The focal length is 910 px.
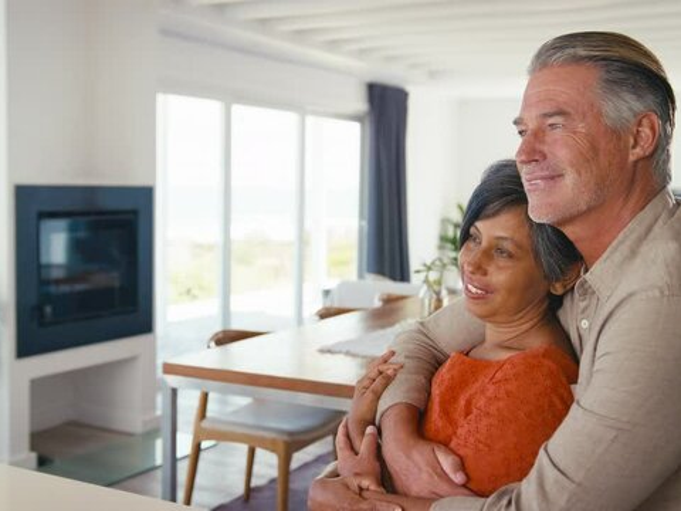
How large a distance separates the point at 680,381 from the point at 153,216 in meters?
4.30

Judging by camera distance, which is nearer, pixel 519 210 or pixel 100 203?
pixel 519 210

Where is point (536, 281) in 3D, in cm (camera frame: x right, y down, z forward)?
(33, 4, 154)

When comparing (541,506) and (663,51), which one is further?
(663,51)

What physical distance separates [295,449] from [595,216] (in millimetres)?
2096

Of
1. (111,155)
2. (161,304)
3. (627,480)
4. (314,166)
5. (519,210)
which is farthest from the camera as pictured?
(314,166)

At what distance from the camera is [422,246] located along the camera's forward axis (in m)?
10.1

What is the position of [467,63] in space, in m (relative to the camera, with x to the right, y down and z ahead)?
(1.09, -1.65, 7.79)

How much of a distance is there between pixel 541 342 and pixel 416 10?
4.29 metres

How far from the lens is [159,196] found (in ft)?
19.9

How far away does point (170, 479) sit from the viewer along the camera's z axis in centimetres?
286

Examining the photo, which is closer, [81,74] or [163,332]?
[81,74]

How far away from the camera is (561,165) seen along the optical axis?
1.31m

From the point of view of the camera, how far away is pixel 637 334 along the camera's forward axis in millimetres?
1140

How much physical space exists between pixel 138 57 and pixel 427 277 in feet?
7.75

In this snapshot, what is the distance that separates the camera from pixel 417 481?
1.42m

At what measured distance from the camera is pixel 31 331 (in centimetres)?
437

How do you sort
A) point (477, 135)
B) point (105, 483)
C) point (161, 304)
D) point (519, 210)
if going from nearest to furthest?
1. point (519, 210)
2. point (105, 483)
3. point (161, 304)
4. point (477, 135)

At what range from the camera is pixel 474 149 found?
10840mm

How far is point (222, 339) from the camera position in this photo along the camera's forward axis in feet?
10.8

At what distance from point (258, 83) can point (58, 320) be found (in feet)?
10.0

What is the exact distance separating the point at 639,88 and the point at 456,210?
9.54m

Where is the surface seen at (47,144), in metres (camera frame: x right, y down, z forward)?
(-1.51, -0.58, 4.67)
